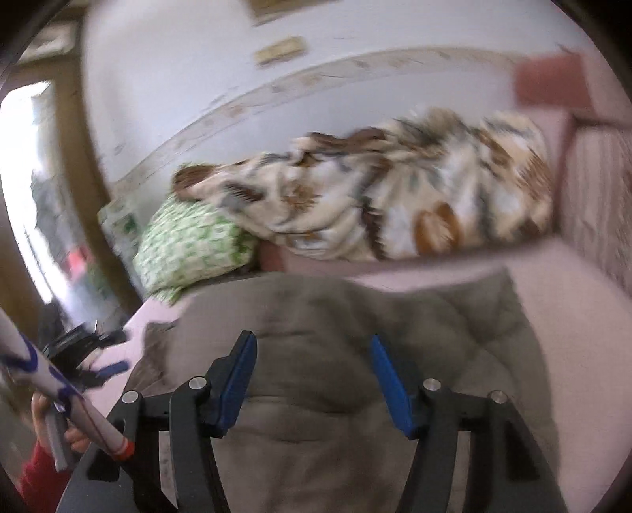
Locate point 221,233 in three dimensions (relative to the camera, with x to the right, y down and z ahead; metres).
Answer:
(-0.221, -0.096, 0.554)

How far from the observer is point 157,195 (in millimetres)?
957

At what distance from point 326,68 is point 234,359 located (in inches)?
34.43

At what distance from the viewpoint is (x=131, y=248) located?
895 mm

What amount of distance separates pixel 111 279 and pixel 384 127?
51.50 inches

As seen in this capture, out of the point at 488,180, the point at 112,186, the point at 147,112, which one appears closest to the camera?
the point at 488,180

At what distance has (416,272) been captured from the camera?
0.493 metres

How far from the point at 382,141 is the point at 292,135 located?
0.340 metres

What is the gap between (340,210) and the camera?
0.536 meters

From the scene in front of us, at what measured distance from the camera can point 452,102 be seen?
0.549 m

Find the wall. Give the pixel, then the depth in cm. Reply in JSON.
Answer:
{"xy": [395, 90], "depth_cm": 58.5}

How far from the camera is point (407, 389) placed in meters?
0.073

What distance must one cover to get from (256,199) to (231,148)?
398 mm

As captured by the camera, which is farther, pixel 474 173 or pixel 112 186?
pixel 112 186

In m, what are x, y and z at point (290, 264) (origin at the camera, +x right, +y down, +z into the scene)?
(-0.056, -0.021, 0.622)

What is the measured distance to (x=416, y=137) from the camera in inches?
21.32

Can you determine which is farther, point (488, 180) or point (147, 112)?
point (147, 112)

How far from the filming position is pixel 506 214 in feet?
1.297
